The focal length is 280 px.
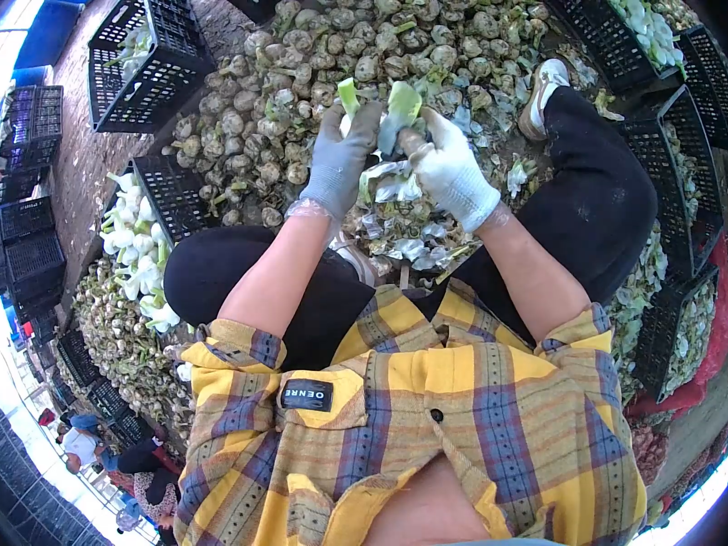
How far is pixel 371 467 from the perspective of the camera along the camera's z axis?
171 mm

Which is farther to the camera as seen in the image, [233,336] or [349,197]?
[349,197]

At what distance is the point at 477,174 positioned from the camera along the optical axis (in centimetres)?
24.1

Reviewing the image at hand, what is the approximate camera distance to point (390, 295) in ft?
1.272

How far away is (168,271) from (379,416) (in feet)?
0.953

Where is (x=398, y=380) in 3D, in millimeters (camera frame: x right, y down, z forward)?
(30, 92, 226)

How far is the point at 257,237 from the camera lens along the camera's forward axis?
0.985ft

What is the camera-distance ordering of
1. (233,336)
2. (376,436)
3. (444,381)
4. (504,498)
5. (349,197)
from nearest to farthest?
(504,498) → (376,436) → (444,381) → (233,336) → (349,197)

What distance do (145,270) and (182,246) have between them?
38.0cm

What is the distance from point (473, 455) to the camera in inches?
6.29

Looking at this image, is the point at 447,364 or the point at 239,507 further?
the point at 447,364

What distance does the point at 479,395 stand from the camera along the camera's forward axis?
197mm

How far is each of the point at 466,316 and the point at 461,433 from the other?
17.9cm

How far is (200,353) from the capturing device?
0.766 feet

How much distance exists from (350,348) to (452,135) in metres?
0.271

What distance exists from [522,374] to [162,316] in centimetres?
76.0

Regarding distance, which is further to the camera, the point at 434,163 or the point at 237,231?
the point at 237,231

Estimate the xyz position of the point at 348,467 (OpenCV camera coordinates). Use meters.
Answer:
(-0.009, 0.139, 0.165)

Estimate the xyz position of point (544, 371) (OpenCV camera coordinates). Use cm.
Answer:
(15.5, 8.4, 19.3)

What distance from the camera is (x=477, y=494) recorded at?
0.408 ft

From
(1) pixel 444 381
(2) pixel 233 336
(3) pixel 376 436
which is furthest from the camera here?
(2) pixel 233 336

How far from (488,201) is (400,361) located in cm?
17.1

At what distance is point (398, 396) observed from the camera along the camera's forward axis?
0.700 ft
